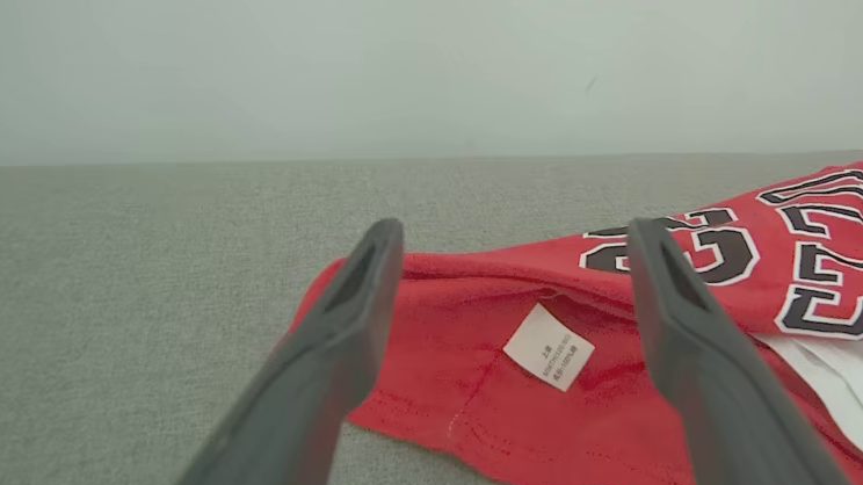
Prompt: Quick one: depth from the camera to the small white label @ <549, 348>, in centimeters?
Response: 22.4cm

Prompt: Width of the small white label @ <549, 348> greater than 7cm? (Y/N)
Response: N

